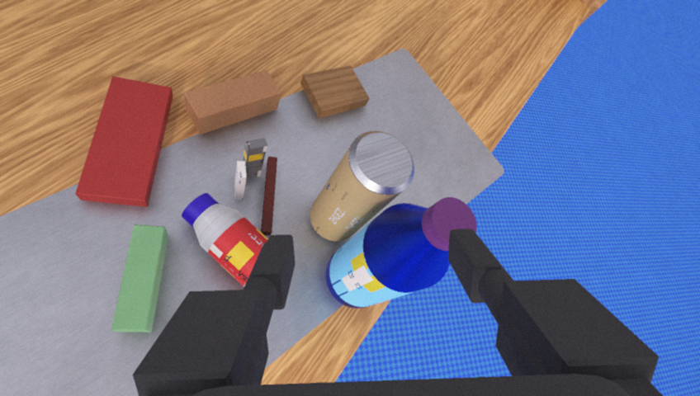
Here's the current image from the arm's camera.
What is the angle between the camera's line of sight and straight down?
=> 29 degrees.
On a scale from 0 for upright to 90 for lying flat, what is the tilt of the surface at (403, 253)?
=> 28 degrees.
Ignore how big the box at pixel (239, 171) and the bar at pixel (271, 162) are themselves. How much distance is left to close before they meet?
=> 20 mm.
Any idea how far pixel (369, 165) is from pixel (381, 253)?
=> 63 mm.
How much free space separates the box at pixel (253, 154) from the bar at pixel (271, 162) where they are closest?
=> 6 mm.
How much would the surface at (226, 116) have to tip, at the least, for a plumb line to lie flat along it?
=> 0 degrees.
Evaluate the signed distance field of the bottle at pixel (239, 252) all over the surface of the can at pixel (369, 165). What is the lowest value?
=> 45 mm.
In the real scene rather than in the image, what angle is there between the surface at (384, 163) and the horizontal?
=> 0 degrees.
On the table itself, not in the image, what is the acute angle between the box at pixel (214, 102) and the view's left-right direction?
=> 33 degrees.
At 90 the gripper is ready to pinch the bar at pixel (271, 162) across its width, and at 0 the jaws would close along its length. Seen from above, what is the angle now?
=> 89 degrees.
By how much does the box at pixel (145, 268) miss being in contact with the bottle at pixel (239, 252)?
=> 16 mm.
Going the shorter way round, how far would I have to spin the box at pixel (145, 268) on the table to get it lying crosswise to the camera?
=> 89 degrees.
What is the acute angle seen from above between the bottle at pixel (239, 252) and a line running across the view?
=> 39 degrees.
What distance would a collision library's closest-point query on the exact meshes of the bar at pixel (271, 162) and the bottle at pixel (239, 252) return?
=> 7 mm.
